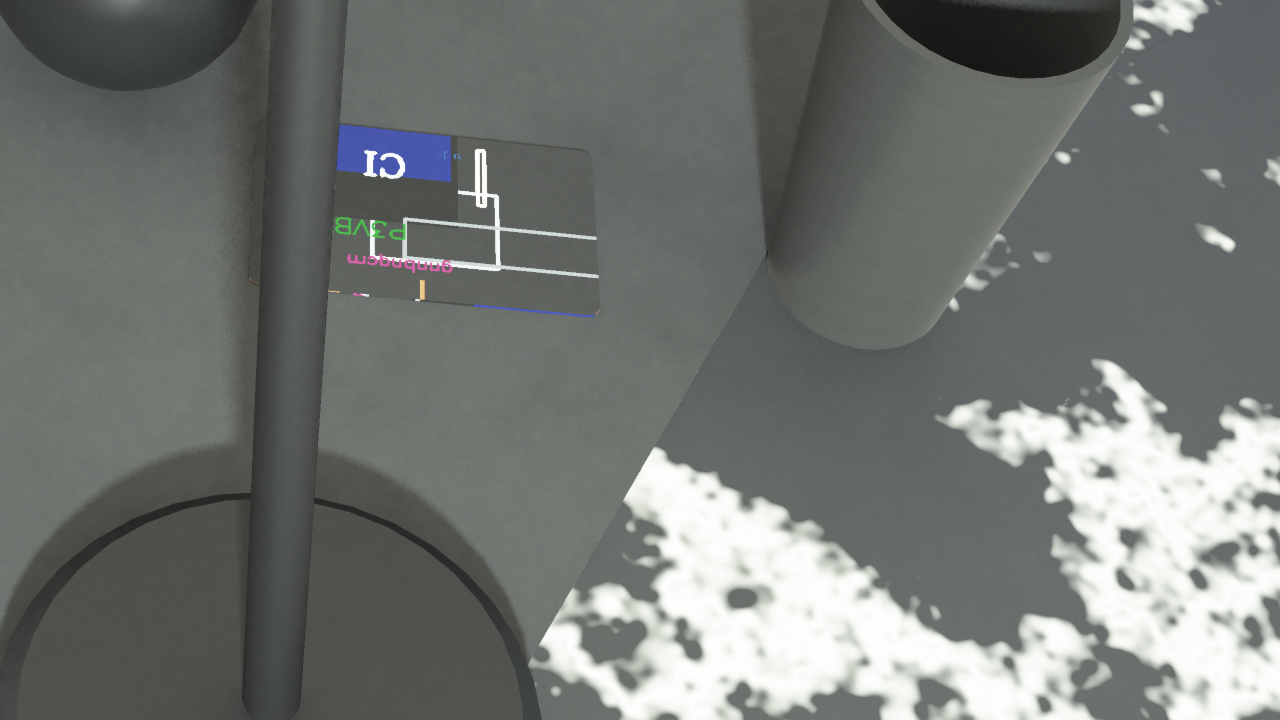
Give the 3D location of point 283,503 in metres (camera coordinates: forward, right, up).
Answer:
(0.476, -0.066, -0.027)

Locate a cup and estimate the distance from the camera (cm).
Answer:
(924, 150), 57.3 cm

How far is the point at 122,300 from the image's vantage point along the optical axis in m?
0.600

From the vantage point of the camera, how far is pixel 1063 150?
70.0 centimetres

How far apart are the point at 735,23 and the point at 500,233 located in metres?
0.108

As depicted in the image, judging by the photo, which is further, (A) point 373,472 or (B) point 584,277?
(B) point 584,277

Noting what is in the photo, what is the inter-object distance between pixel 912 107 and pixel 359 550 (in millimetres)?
155

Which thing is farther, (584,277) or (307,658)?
(584,277)

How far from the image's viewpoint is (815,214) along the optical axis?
61.2 cm

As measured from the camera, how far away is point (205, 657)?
0.527m

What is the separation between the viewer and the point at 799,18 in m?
0.708

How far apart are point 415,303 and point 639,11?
0.409ft

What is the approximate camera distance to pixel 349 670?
0.533 m

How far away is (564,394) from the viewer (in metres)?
0.611

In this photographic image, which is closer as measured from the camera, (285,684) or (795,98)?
(285,684)

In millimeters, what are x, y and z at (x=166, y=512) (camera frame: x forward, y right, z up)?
(548, -101, -33)

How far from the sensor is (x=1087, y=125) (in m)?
0.708

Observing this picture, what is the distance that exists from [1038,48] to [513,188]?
0.445 ft
